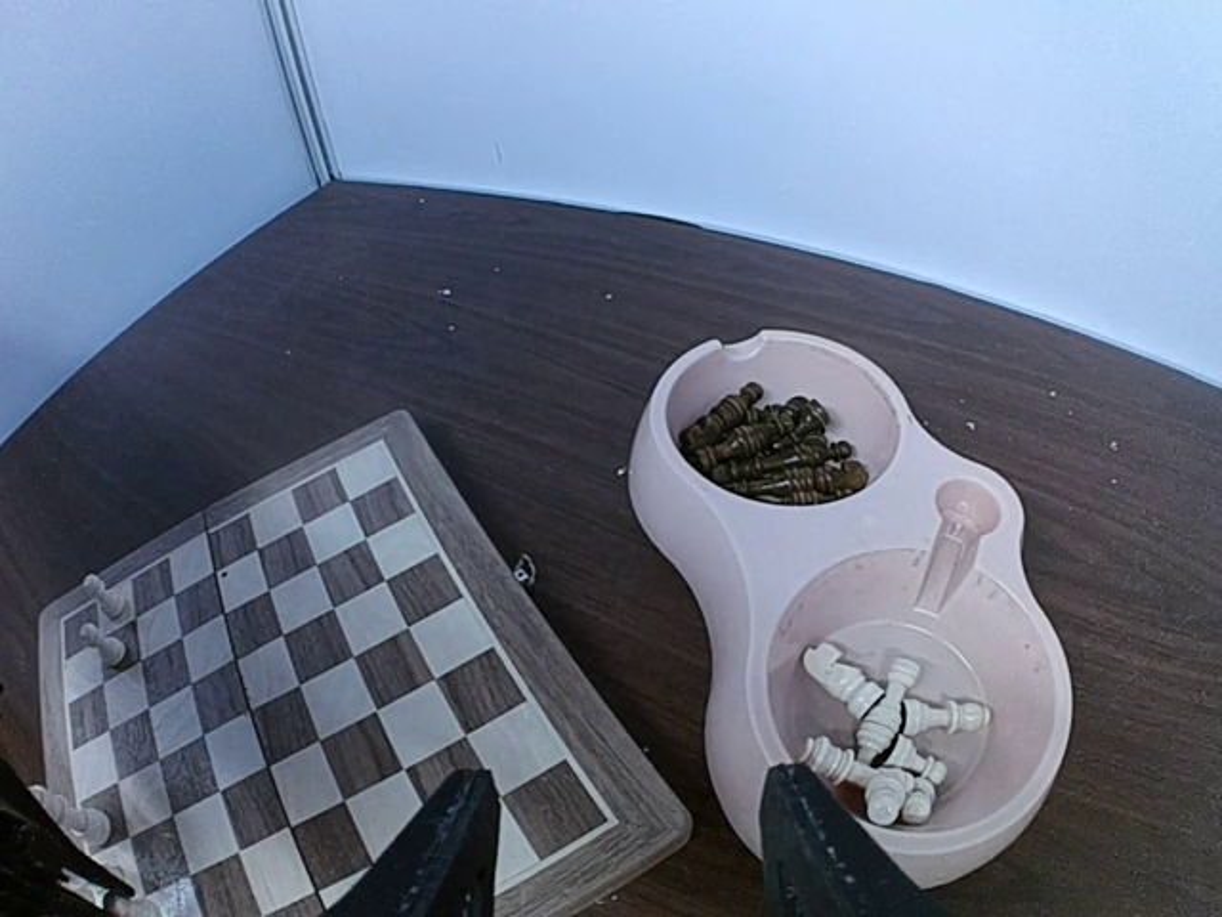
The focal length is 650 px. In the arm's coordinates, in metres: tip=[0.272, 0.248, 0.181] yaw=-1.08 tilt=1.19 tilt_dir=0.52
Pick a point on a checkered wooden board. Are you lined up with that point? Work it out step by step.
Checkered wooden board: at (319, 669)
Where the gripper would land if lowered vertically: (669, 895)
Gap right in the image ≈ -0.154 m
Gap up in the image ≈ 0.090 m
Image right, in the arm's axes = (cos(yaw), sin(yaw)) = (cos(-1.08), sin(-1.08)) = (0.471, -0.882)
Image up, in the arm's axes = (-sin(yaw), cos(yaw)) = (0.882, 0.471)
Move = gap right * image right + gap up * image up = -0.154 * (0.471, -0.882) + 0.090 * (0.882, 0.471) = (0.007, 0.178) m
Target = tip + move = (0.272, 0.248) + (0.007, 0.178) = (0.279, 0.426) m
Distance to move = sqrt(0.007^2 + 0.178^2) = 0.178 m
Lined up (within 0.02 m)? 0.178 >= 0.02, so no
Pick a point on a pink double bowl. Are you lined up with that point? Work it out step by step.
Pink double bowl: at (905, 568)
Where the gripper would land if lowered vertically: (669, 895)
Gap right in the image ≈ 0.111 m
Gap up in the image ≈ 0.120 m
Image right, in the arm's axes = (cos(yaw), sin(yaw)) = (cos(-1.08), sin(-1.08)) = (0.471, -0.882)
Image up, in the arm's axes = (-sin(yaw), cos(yaw)) = (0.882, 0.471)
Move = gap right * image right + gap up * image up = 0.111 * (0.471, -0.882) + 0.120 * (0.882, 0.471) = (0.158, -0.041) m
Target = tip + move = (0.272, 0.248) + (0.158, -0.041) = (0.430, 0.207) m
Distance to move = sqrt(0.158^2 + (-0.041)^2) = 0.163 m
Lined up (within 0.02 m)? 0.163 >= 0.02, so no
